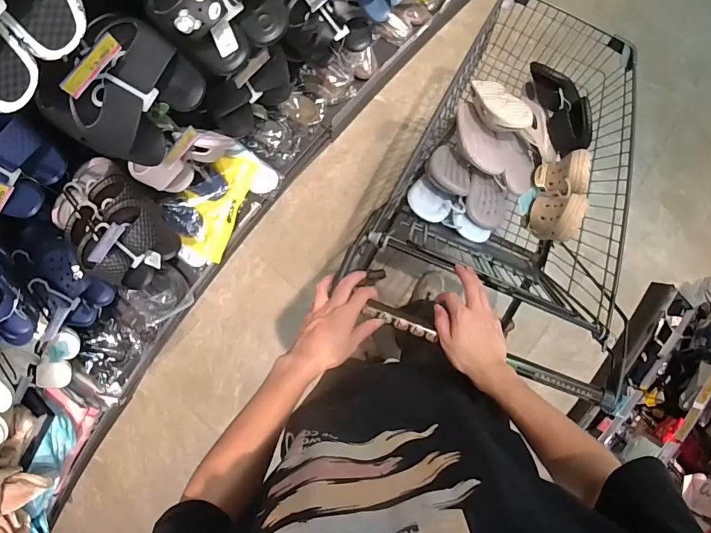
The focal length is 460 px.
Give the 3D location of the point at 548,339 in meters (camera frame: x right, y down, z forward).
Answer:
(0.706, 0.265, 1.562)

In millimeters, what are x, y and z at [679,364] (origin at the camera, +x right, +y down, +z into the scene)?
(1148, 346, 1304)

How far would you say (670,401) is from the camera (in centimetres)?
119.8

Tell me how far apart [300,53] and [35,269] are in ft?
2.997

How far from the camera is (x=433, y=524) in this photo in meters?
0.270

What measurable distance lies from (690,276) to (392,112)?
142.6cm

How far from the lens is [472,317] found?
63.1cm

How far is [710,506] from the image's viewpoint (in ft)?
2.256

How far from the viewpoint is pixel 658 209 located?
1650mm

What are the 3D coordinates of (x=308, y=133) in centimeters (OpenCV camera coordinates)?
(-15.8, -43.7, 146.4)

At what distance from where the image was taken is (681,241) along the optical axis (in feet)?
5.197

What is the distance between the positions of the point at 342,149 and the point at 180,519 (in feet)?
4.701

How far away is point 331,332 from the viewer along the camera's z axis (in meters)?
0.607

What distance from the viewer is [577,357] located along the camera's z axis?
1545 mm

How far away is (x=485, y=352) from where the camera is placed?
1.968ft
